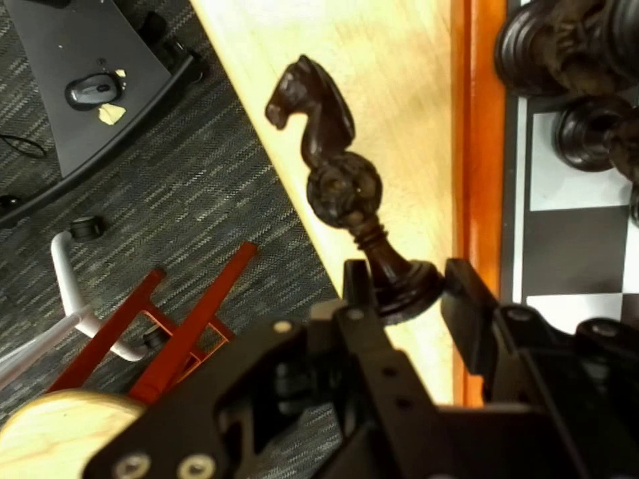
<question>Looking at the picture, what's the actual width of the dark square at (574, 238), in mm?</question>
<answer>roughly 42 mm</answer>
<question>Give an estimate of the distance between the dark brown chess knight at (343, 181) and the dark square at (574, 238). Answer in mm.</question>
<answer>About 124 mm.</answer>
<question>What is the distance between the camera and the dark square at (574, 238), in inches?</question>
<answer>The camera is 8.5 in from the dark square at (574, 238).</answer>
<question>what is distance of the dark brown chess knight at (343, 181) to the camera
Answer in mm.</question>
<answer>About 151 mm.</answer>
